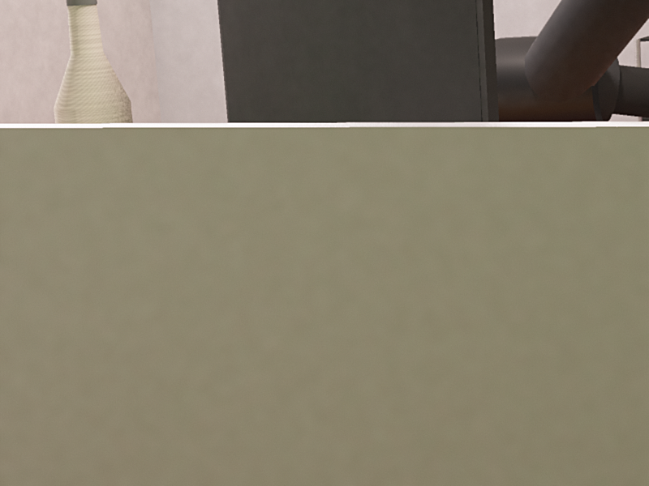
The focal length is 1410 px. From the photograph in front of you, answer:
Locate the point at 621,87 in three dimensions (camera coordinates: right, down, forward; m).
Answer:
(0.341, -0.179, 1.619)

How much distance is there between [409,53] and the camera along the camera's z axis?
3.447ft

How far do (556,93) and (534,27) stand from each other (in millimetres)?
2786

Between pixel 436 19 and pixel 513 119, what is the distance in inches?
25.27

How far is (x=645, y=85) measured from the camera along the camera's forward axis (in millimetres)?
1622

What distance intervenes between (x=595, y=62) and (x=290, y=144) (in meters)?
0.663

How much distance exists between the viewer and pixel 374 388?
36.15 inches

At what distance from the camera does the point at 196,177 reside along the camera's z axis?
0.961 meters

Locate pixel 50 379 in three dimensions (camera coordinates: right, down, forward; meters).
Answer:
(-0.209, 0.104, 1.075)

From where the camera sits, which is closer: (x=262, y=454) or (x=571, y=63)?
(x=262, y=454)

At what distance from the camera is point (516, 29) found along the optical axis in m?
4.316

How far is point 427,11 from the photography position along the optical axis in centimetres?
101.2

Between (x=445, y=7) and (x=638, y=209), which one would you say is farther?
(x=445, y=7)

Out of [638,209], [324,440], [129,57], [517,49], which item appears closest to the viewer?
[638,209]

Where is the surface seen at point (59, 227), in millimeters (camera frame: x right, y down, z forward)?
(-195, -12, 1038)

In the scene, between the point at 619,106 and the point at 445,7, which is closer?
the point at 445,7

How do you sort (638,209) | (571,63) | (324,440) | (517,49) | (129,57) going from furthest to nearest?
(129,57) → (517,49) → (571,63) → (324,440) → (638,209)

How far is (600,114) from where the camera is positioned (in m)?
1.618

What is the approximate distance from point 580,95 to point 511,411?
0.779 m

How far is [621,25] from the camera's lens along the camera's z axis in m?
1.400

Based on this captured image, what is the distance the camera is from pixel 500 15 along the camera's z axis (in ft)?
14.206

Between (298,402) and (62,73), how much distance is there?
3.707 m

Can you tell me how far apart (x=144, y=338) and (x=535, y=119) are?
73.8cm
